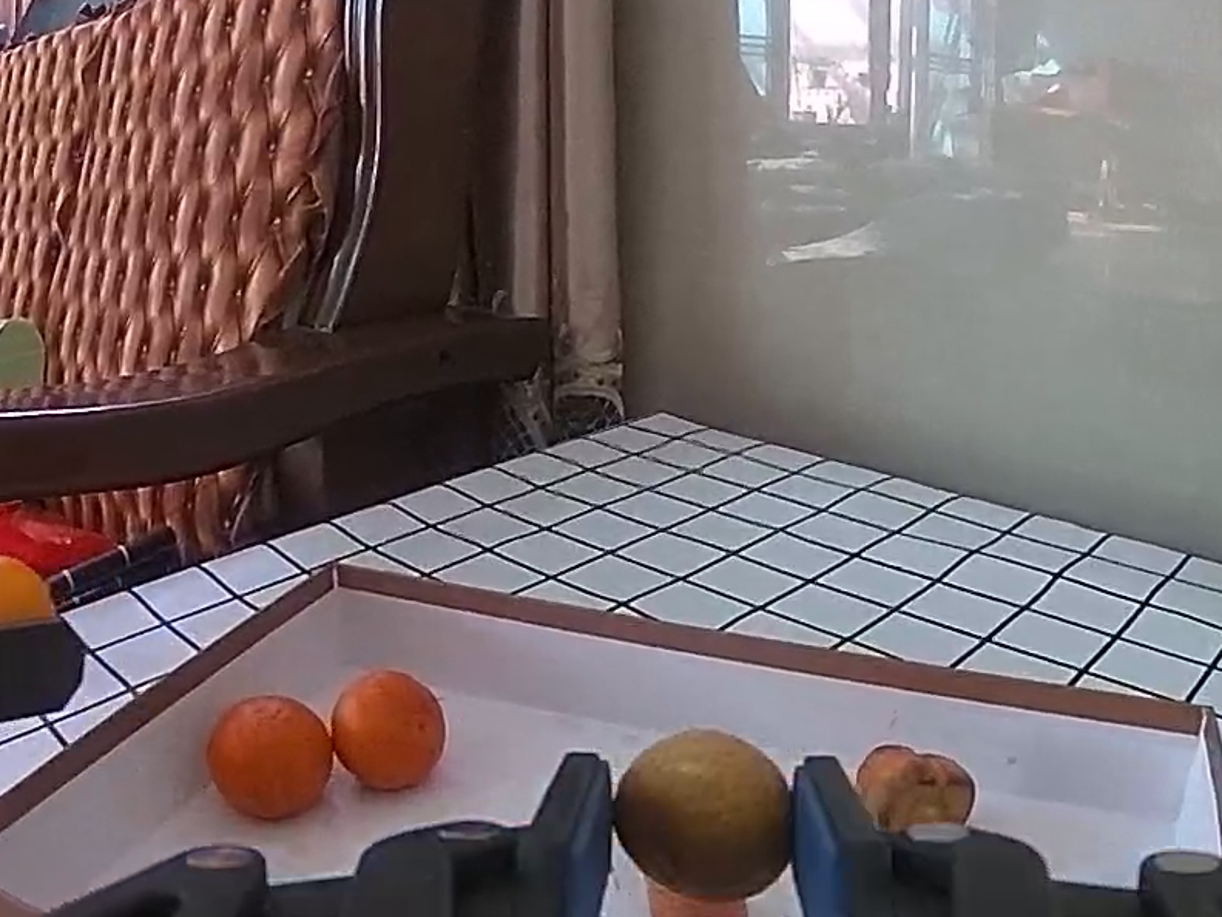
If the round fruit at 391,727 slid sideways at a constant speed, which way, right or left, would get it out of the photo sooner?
Left.
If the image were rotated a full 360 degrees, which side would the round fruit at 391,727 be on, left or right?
Left.
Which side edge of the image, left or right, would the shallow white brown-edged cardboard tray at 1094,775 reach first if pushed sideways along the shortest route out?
Right.
